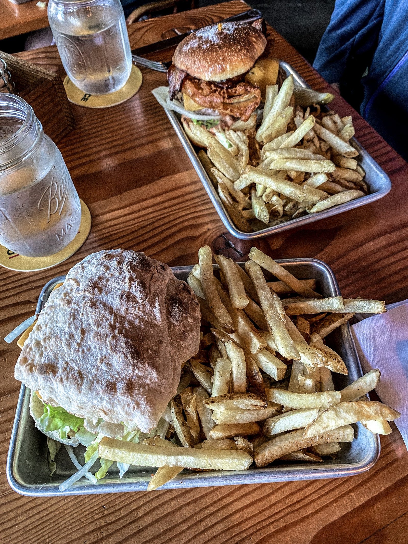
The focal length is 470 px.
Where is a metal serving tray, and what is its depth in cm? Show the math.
Location: (137, 479)
Opposite edges: (6, 471), (360, 373)
Size in the image = sqrt((360 - 6)^2 + (471 - 373)^2) = 367 px
Physical size: about 27.4 cm
Distance from the camera = focal length * physical size / size in the image = 470 * 27.4 / 367 = 35.1 cm
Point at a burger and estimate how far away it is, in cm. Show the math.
Location: (109, 349)
Opposite edges: (57, 440), (158, 262)
Size in the image = sqrt((158 - 57)^2 + (440 - 262)^2) = 205 px
Physical size: about 14.5 cm
Distance from the camera = focal length * physical size / size in the image = 470 * 14.5 / 205 = 33.2 cm
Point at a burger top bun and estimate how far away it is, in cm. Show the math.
Location: (219, 50)
Opposite edges: (174, 61), (265, 41)
Size in the image = sqrt((265 - 174)^2 + (61 - 41)^2) = 93 px
Physical size: about 11.6 cm
Distance from the camera = focal length * physical size / size in the image = 470 * 11.6 / 93 = 58.6 cm
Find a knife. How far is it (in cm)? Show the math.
Location: (179, 37)
Opposite edges: (131, 52), (260, 11)
Size in the image = sqrt((260 - 131)^2 + (52 - 11)^2) = 135 px
Physical size: about 20.4 cm
Distance from the camera = focal length * physical size / size in the image = 470 * 20.4 / 135 = 71.0 cm
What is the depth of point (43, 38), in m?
0.975
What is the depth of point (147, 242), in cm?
52.8
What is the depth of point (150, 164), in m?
0.595
